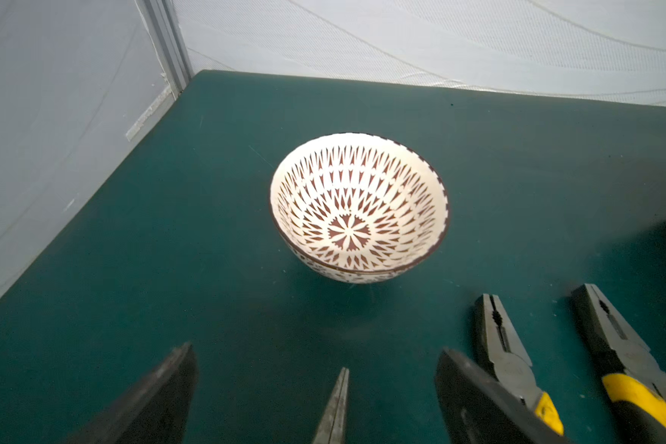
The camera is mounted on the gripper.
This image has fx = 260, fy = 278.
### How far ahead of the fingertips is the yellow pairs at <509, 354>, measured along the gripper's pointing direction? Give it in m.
about 0.034 meters

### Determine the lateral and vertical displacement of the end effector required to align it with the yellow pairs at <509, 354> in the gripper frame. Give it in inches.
4.3 inches right and 1.6 inches down

